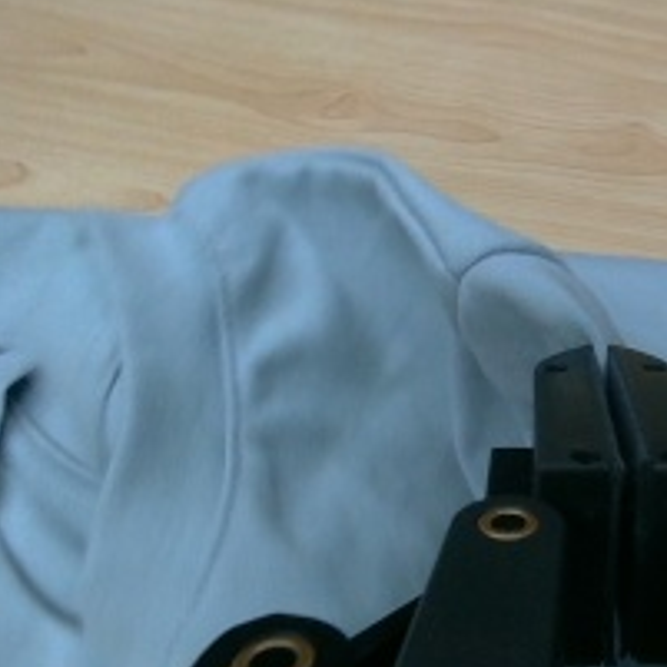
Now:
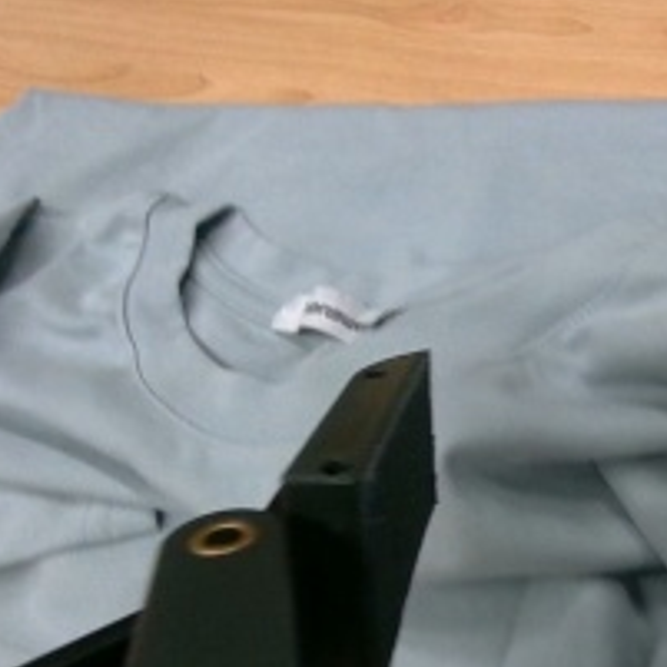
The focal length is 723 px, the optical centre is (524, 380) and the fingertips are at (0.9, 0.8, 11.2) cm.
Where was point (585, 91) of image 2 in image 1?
[495, 214]
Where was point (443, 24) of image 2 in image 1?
[327, 119]
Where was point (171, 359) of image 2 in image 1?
out of view
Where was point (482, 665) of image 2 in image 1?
out of view
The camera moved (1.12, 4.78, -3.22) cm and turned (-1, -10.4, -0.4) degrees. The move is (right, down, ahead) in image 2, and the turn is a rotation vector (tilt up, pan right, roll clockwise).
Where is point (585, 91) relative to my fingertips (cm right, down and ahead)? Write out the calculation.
Match in image 1: (495, 214)
Lens distortion: small
With the camera's turn undone = (495, 214) rotated by (1, 10.4, 0.4) degrees = (628, 199)
Disparity in y = 199 − 91 = 108 px
Pixels from centre = 199 − 380 = -181 px
Depth = (focal length × move down − pixels from centre × move ahead) ÷ disparity = (723 × 4.78 − (-181) × (-3.22)) ÷ 108 = (3455.94 − 582.82) ÷ 108 = 2873.12 ÷ 108 = 26.6 cm
Right of the camera = (x − centre x) × depth ÷ focal length = (585 − 524) × 26.6 ÷ 723 = 2.2 cm
Down from the camera = (y − centre y) × depth ÷ focal length = (91 − 380) × 26.6 ÷ 723 = -10.6 cm
Offset = (right, down, depth) − fingertips = (2.2, -10.6, 26.6) − (0.9, 0.8, 11.2) = (1.3, -11.4, 15.4) cm
Between the fingers? no
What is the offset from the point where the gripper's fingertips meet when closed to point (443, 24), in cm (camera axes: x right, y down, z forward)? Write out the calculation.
Match in image 1: (327, 119)
Lens distortion: small
With the camera's turn undone = (327, 119) rotated by (1, 10.4, 0.4) degrees = (464, 112)
Disparity in y = 112 − 24 = 88 px
Pixels from centre = 112 − 380 = -268 px
Depth = (focal length × move down − pixels from centre × move ahead) ÷ disparity = (723 × 4.78 − (-268) × (-3.22)) ÷ 88 = (3455.94 − 862.96) ÷ 88 = 2592.98 ÷ 88 = 29.5 cm
Right of the camera = (x − centre x) × depth ÷ focal length = (443 − 524) × 29.5 ÷ 723 = -3.3 cm
Down from the camera = (y − centre y) × depth ÷ focal length = (24 − 380) × 29.5 ÷ 723 = -14.5 cm
Offset = (right, down, depth) − fingertips = (-3.3, -14.5, 29.5) − (0.9, 0.8, 11.2) = (-4.2, -15.3, 18.3) cm
Between the fingers? no
